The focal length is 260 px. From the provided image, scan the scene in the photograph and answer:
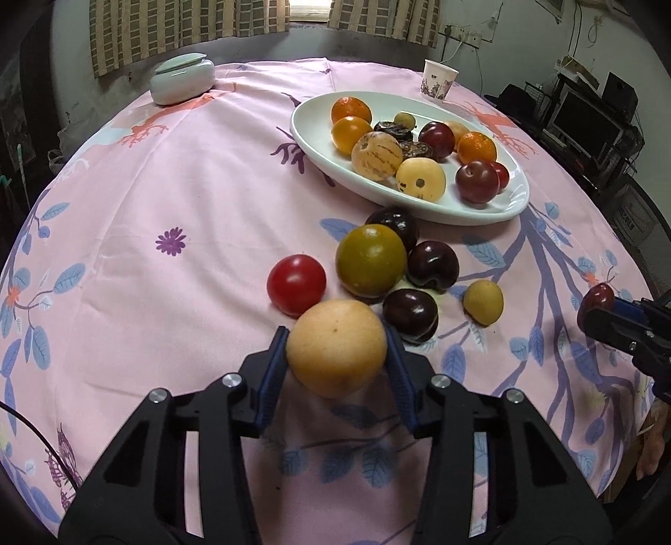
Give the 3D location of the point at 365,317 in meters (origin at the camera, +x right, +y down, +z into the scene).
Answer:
(0.012, 0.021, 0.105)

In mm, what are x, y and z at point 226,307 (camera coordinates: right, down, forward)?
(-61, 23, 134)

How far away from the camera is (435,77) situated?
372 mm

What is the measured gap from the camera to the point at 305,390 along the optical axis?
0.370 feet

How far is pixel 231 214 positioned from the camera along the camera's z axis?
178 mm

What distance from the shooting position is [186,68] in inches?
11.95

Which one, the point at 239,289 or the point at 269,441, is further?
the point at 239,289

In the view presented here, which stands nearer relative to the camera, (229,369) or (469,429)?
(469,429)

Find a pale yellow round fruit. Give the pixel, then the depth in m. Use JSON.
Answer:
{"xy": [337, 347], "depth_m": 0.095}

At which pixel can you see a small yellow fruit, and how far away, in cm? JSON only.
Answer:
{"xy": [483, 302], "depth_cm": 13.2}

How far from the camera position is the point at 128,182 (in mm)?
192

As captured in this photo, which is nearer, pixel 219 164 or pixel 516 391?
pixel 516 391

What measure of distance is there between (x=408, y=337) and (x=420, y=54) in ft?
4.230

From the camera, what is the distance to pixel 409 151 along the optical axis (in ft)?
0.662

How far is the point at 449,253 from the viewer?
145 millimetres

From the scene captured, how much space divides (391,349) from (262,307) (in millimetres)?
73

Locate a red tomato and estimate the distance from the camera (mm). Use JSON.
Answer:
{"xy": [297, 284], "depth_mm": 123}

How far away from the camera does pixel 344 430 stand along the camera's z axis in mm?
103

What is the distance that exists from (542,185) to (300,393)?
39.4 cm

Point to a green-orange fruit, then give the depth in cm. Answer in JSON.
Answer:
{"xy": [372, 260], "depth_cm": 12.7}

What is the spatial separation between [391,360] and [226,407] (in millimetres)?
66
